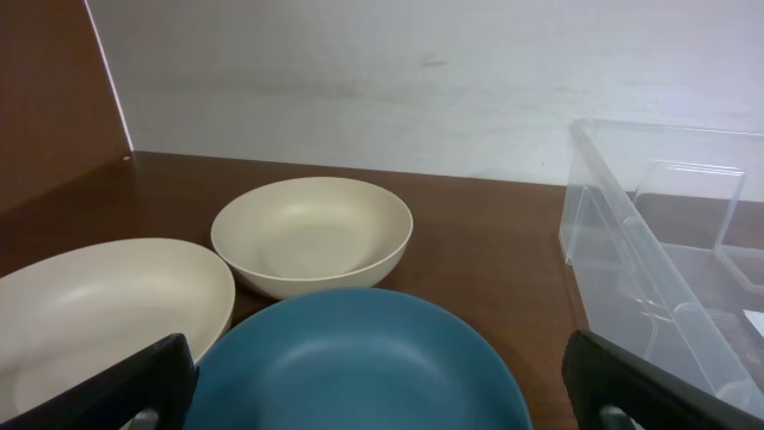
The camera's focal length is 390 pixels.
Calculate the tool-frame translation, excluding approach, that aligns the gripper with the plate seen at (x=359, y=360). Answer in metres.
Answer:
left: 0.017 meters; down: 0.154 meters
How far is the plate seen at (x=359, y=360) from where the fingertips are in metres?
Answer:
0.212 meters
